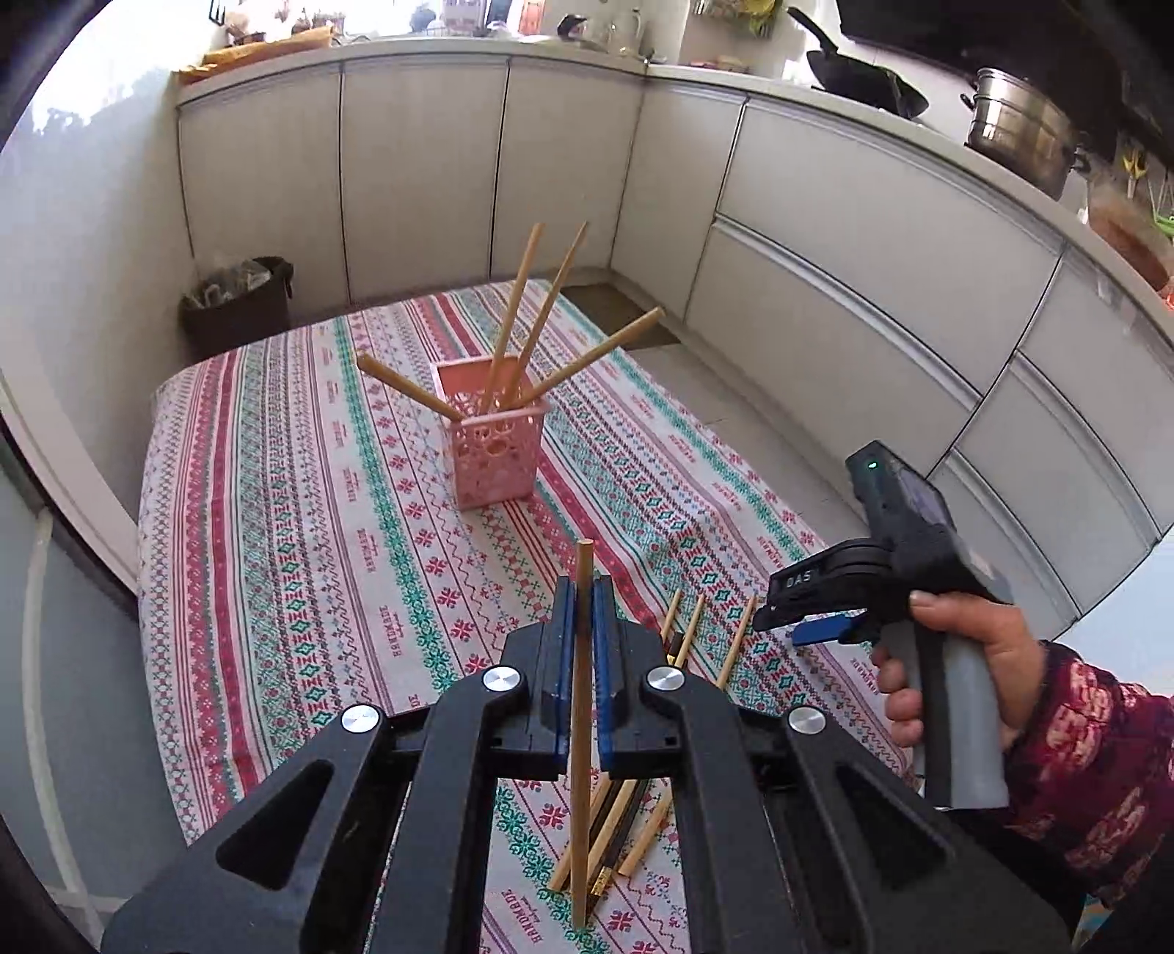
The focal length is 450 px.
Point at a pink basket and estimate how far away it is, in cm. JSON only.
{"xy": [491, 452], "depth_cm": 32.8}
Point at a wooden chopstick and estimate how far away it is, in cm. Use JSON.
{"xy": [365, 362], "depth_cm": 18.6}
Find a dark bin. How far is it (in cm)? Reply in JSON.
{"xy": [254, 316], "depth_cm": 67.7}
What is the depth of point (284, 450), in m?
0.364
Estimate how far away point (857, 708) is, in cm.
27.7
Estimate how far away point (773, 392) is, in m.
0.966
